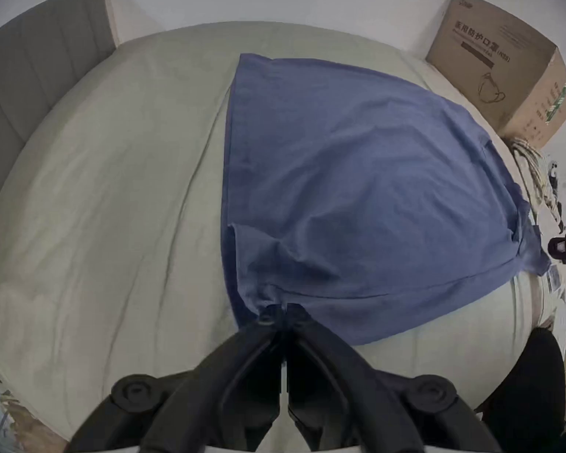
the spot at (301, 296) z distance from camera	18 centimeters
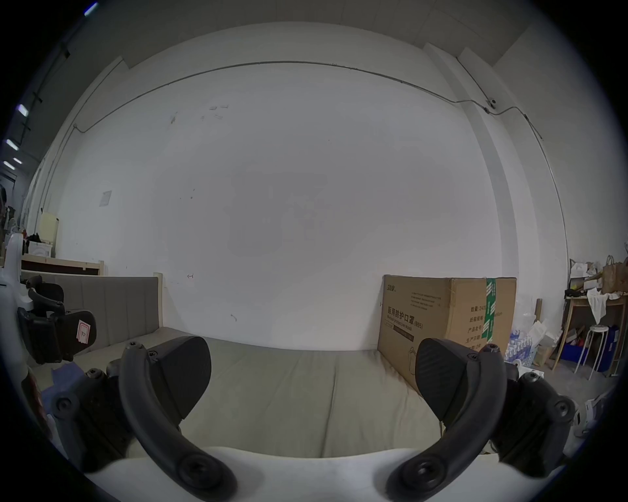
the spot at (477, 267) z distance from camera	111 centimeters
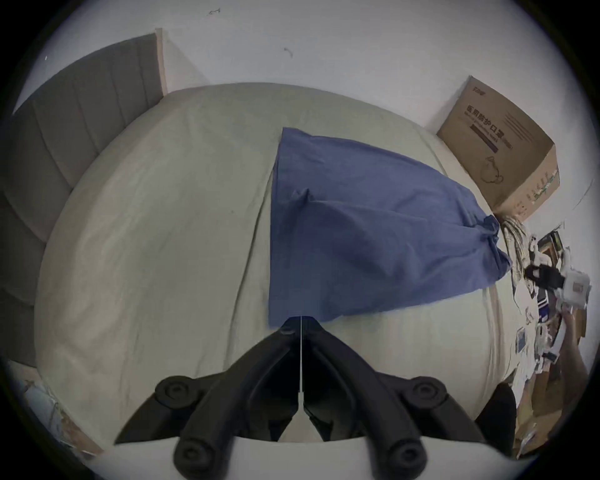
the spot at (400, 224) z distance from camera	27 centimeters
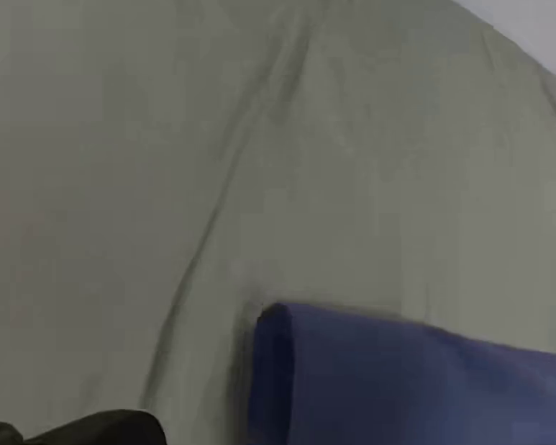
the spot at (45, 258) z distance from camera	19 centimeters
